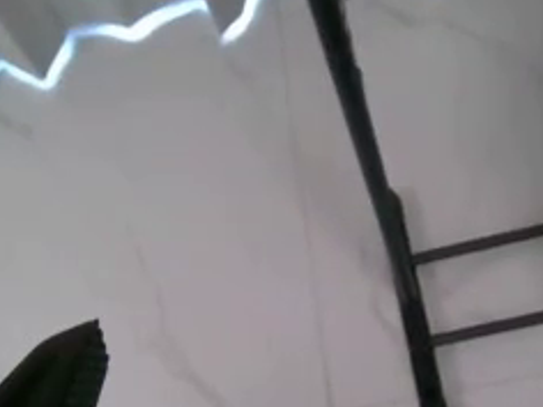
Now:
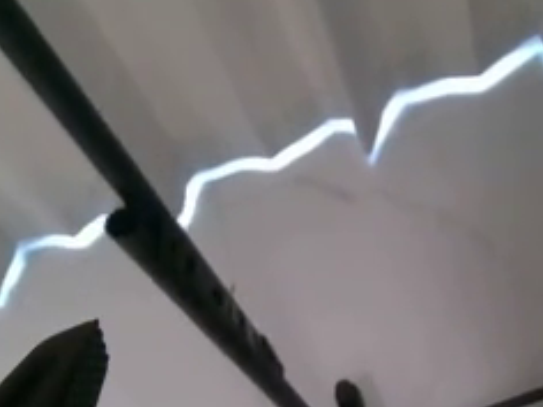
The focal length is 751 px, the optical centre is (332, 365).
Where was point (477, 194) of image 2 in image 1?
[539, 31]
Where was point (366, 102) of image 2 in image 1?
out of view
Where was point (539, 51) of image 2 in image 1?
out of view
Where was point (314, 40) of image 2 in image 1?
out of view
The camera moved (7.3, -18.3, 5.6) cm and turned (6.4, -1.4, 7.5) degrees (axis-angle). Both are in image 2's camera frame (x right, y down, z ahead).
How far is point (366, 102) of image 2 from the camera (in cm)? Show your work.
In image 1: out of view, so can't triangulate
Estimated depth ≈ 133.9 cm
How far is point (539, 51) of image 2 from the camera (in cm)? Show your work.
In image 1: out of view, so can't triangulate
Estimated depth ≈ 135.8 cm
